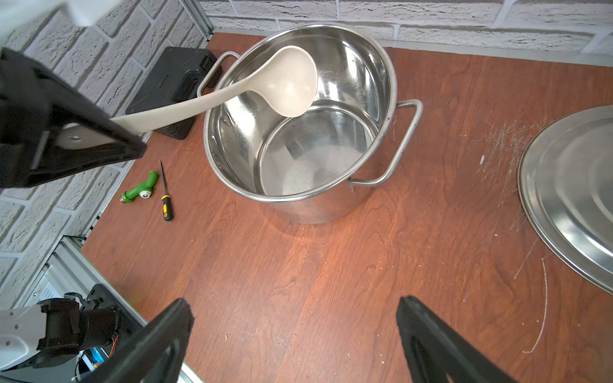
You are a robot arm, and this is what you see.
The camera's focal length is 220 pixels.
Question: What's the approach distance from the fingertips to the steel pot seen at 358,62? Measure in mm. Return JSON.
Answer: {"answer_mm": 316}

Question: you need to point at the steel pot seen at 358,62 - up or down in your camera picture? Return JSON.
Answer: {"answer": "up"}

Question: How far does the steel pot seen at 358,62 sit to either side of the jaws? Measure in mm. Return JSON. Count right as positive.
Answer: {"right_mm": 92}

